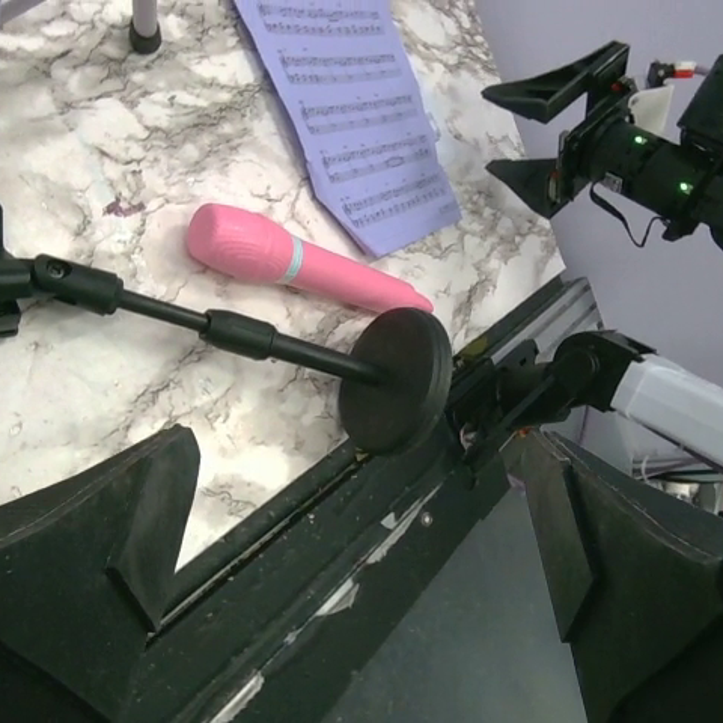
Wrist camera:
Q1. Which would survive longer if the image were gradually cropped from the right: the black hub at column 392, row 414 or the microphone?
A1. The microphone.

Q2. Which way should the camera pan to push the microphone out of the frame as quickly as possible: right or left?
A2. Right.

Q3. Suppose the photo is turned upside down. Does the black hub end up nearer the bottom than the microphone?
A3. No.

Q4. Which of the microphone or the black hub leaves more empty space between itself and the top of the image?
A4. The black hub.

